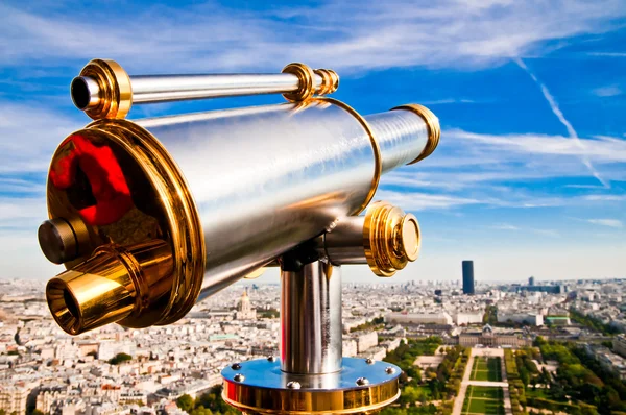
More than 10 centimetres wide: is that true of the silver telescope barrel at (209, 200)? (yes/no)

yes

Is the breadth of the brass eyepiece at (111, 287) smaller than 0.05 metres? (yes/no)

no

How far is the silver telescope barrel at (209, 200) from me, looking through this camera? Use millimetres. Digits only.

1259

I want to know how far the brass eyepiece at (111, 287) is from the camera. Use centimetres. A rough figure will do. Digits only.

121

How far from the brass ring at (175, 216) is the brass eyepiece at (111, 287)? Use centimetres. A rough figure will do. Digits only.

11

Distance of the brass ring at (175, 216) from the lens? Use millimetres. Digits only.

1211

